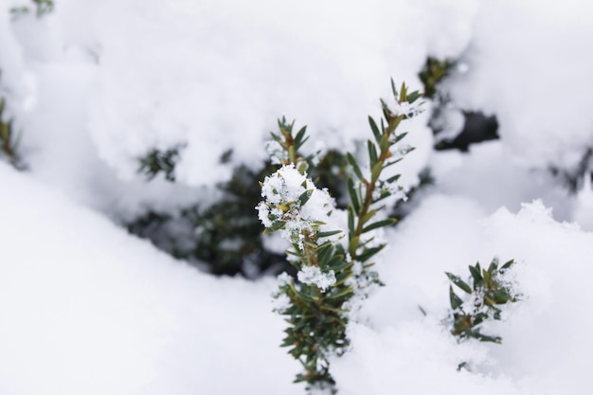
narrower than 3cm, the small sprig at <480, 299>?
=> No.
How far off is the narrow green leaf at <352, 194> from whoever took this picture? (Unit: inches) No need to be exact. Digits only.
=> 14
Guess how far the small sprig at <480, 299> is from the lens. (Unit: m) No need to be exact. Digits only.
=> 0.32
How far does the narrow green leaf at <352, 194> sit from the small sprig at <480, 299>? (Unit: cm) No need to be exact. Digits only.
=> 9
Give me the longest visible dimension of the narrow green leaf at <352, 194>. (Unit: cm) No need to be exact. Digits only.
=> 2
